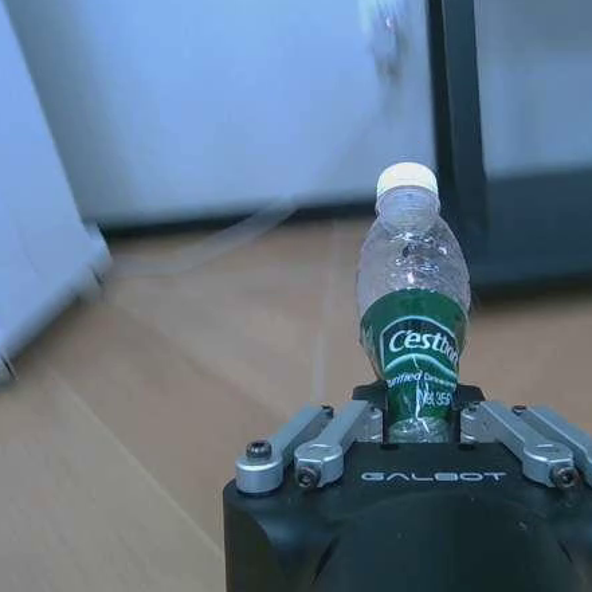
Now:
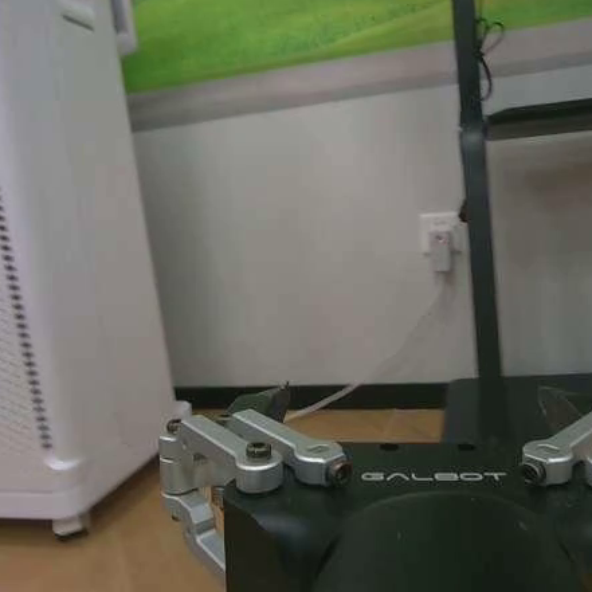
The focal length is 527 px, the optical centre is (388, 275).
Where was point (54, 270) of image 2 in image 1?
out of view
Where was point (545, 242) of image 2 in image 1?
[499, 30]
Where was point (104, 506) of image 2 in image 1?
[24, 355]
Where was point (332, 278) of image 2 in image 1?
[255, 81]
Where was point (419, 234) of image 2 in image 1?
[361, 17]
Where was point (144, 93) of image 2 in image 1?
out of view
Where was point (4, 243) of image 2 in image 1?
out of view
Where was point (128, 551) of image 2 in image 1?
[76, 392]
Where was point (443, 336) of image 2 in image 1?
[388, 144]
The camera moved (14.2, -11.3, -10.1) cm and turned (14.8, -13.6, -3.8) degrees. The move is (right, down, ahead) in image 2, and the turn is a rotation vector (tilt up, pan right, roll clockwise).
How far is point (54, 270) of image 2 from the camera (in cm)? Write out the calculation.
Same point in image 1: out of view, so can't triangulate
Depth ≈ 76.4 cm
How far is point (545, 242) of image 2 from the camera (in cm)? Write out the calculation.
Same point in image 1: (499, 30)
Lens distortion: small
With the camera's turn undone = (499, 30) rotated by (-14.8, 13.6, 3.8) degrees = (636, 180)
Disparity in x = 636 − 545 = 91 px
Pixels from centre = 636 − 388 = 248 px
Depth = (focal length × move right − pixels from centre × move ahead) ÷ disparity = (527 × 14.2 − 248 × (-10.1)) ÷ 91 = (7483.4 − (-2504.8)) ÷ 91 = 9988.2 ÷ 91 = 109.8 cm
